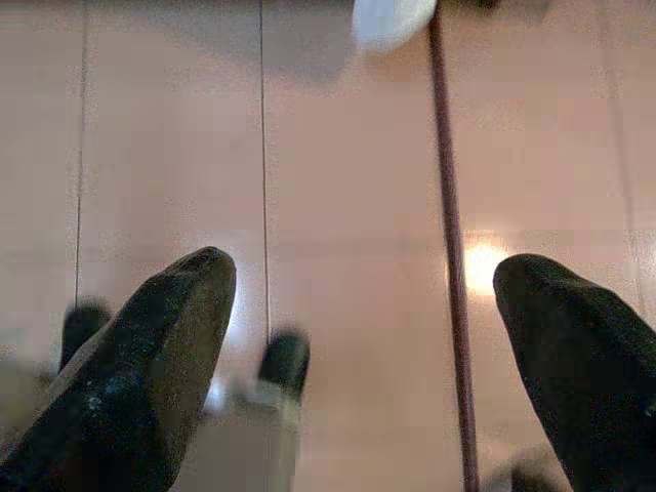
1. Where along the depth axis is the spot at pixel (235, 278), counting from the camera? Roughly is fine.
About 0.11 m.
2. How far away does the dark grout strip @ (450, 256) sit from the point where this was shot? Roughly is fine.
About 0.65 m.
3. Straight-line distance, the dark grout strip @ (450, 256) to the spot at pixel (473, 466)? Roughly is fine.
About 0.32 m.
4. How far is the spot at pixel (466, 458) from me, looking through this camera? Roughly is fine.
About 0.61 m.
